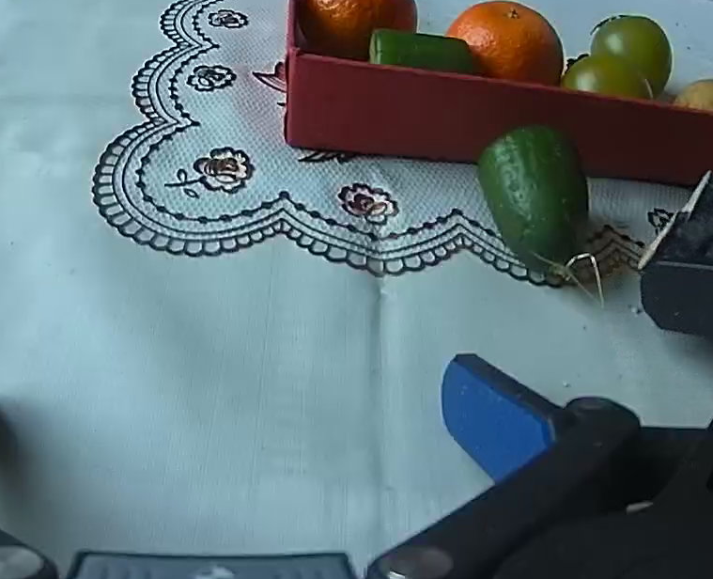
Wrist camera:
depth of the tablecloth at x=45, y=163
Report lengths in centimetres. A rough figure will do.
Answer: 20 centimetres
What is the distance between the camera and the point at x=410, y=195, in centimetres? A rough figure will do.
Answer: 21 centimetres
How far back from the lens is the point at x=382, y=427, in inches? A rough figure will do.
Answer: 6 inches
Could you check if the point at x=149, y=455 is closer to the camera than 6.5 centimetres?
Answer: no
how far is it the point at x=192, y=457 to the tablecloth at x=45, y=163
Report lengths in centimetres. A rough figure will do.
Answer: 11 centimetres
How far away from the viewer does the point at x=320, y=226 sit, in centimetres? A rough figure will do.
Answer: 20 centimetres
